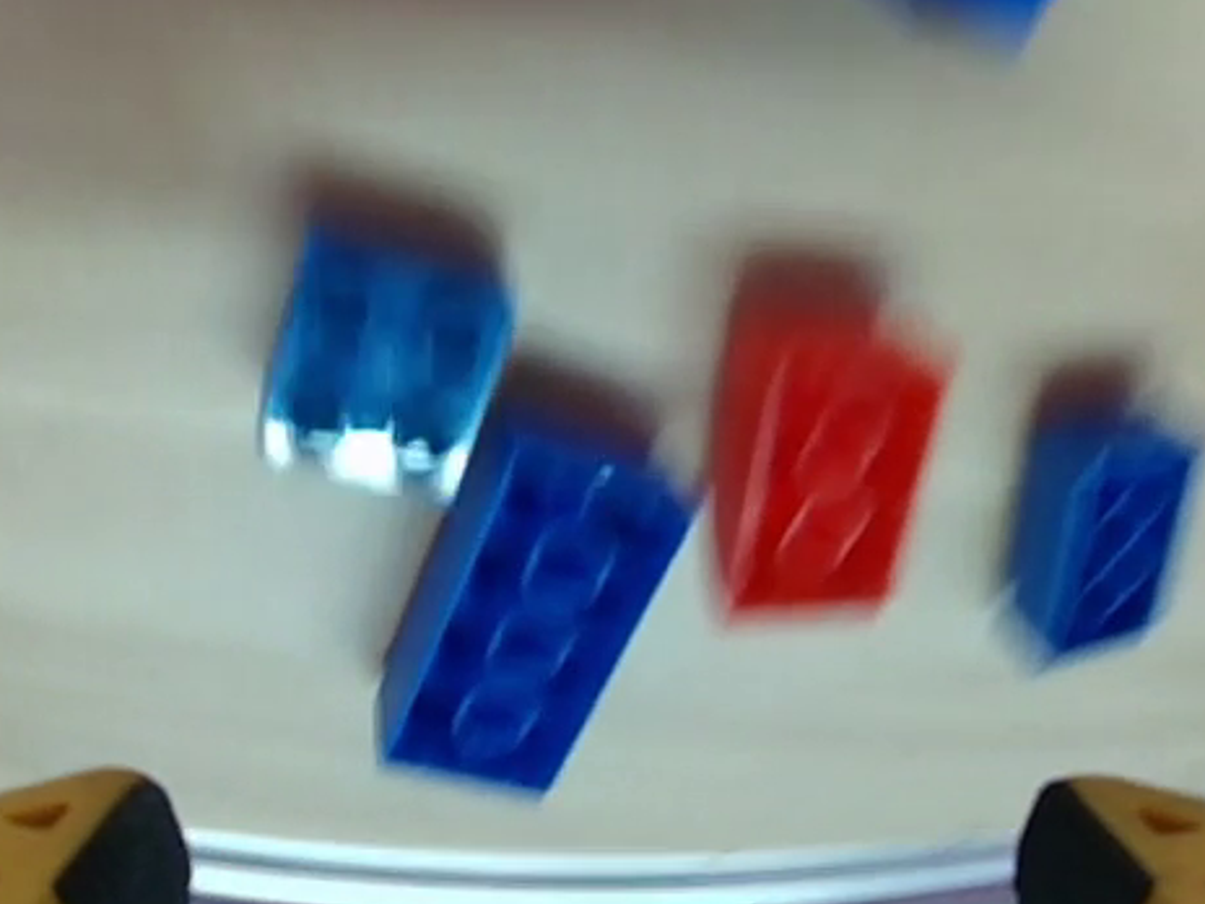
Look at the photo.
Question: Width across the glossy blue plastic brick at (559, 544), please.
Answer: roughly 4 cm

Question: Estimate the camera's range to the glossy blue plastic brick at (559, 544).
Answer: roughly 17 cm

